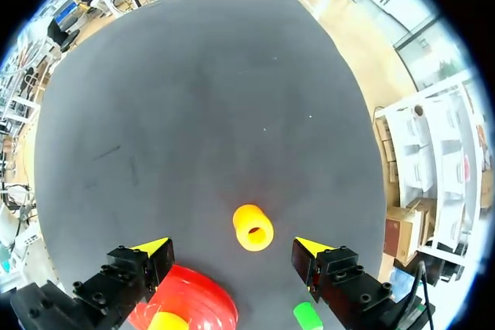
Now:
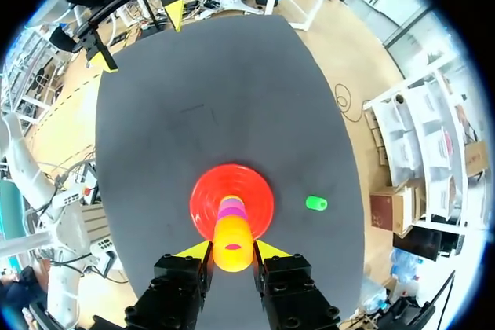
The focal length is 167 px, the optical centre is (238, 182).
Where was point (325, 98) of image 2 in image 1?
[358, 124]
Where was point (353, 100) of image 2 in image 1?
hidden
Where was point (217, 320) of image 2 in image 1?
out of view
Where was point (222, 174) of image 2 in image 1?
hidden
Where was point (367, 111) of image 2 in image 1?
[379, 120]
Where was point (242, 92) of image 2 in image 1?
[183, 115]
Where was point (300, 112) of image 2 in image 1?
[309, 158]
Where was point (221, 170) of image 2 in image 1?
hidden
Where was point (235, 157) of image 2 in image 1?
hidden
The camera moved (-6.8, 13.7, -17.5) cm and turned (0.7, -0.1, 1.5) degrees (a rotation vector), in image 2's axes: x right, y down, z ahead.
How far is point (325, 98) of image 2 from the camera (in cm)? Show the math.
Match in image 1: (358, 124)
Lens distortion: too large to triangulate
Estimated depth ≈ 34.3 cm
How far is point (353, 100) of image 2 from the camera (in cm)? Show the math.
Match in image 1: hidden, so can't triangulate
Estimated depth ≈ 110.1 cm
